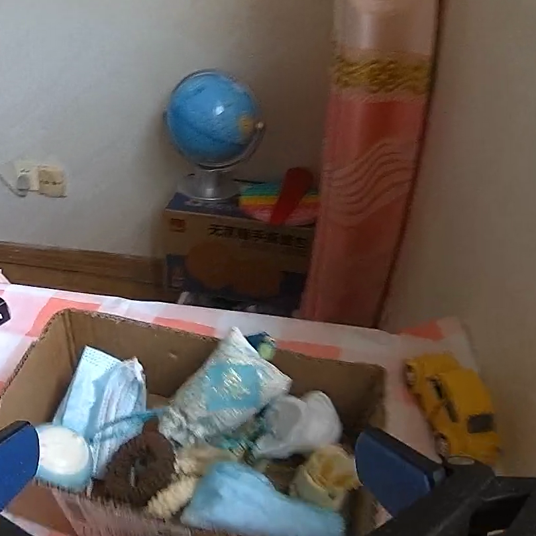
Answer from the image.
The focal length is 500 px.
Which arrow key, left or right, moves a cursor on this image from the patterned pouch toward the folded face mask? left
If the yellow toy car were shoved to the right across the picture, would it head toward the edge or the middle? the edge
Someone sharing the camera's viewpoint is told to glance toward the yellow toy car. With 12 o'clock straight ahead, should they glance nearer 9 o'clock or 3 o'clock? 3 o'clock
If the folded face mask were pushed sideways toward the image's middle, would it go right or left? right
